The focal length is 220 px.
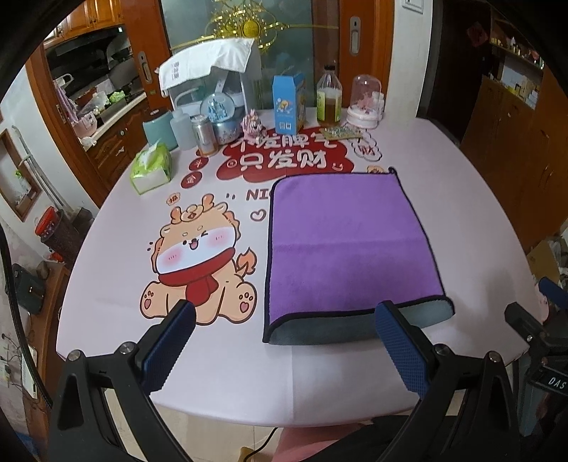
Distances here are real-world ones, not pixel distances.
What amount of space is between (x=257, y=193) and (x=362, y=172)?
0.24 m

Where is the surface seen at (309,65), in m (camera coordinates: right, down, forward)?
(0.101, -0.651, 0.615)

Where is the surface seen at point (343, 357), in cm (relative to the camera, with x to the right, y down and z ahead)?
(8.2, 15.6, 25.6)

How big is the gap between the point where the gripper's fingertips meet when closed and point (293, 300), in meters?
0.18

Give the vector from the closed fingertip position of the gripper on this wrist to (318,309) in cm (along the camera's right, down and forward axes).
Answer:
(5.0, 6.1, 16.4)

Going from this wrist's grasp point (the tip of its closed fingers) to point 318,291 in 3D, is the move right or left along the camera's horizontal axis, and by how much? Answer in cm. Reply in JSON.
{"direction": "right", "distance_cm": 5.3}

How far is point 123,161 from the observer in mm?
1269

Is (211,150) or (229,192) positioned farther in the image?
(211,150)

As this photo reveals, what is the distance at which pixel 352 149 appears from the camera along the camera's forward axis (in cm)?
52.1

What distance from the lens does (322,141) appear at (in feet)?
1.80

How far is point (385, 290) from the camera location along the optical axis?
0.986ft

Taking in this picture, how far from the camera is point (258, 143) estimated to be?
1.817ft

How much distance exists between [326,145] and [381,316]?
0.52m

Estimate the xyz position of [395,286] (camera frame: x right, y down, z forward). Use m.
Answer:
(0.176, 0.071, 0.303)

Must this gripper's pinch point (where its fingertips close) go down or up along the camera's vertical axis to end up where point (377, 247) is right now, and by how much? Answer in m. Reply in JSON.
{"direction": "up", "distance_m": 0.024}

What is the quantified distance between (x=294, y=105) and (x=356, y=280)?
18.03 inches

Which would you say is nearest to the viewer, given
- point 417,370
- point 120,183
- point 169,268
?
point 417,370

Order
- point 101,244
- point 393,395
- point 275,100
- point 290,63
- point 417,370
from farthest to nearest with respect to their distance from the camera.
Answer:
point 290,63 > point 275,100 > point 101,244 > point 393,395 > point 417,370

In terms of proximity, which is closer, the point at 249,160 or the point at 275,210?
the point at 275,210

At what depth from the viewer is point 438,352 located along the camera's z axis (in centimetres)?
6.3

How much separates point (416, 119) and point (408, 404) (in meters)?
0.94

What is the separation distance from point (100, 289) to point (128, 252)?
10.6cm

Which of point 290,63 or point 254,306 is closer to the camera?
point 254,306

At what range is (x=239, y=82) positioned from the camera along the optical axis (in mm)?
521

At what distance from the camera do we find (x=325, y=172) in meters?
0.47

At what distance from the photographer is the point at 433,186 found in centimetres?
43.3

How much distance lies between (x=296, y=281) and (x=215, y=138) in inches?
17.52
